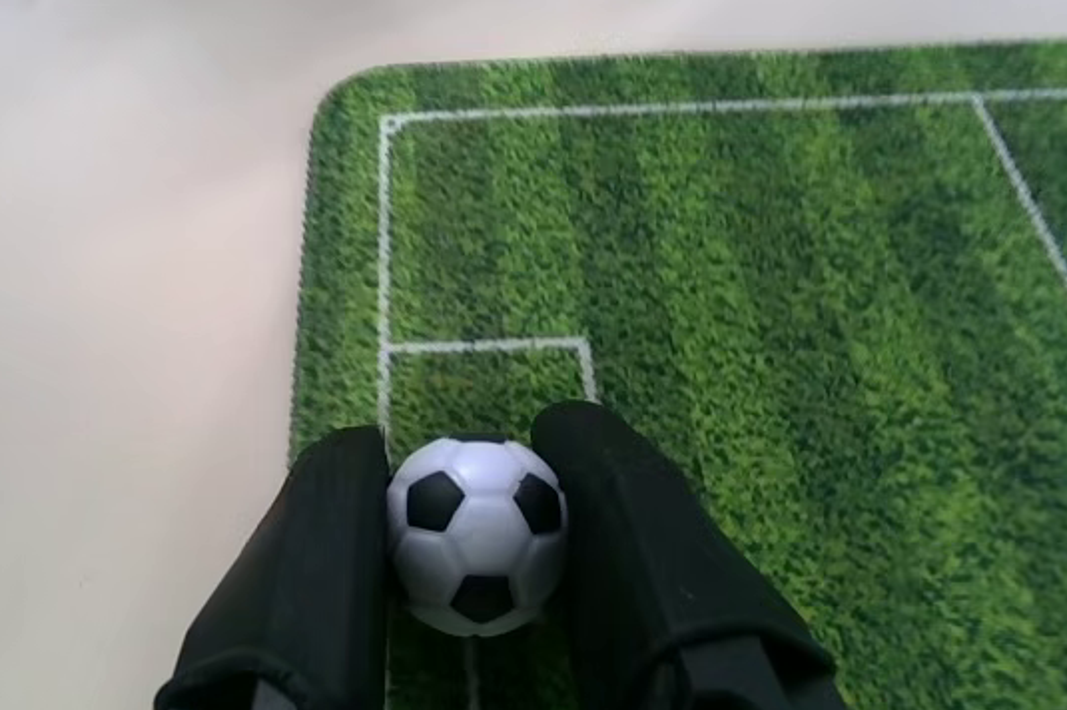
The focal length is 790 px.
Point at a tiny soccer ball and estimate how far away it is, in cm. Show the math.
Pixel: (477, 531)
Edge pixels: (478, 439), (478, 635)
Size in pixels = 635 − 439 = 196 px
Real size ≈ 2.0 cm
Distance from the camera = focal length × real size / size in pixels = 790 × 2.0 / 196 = 8.1 cm
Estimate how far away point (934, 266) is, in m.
0.120
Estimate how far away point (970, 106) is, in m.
0.136
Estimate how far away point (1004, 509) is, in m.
0.101
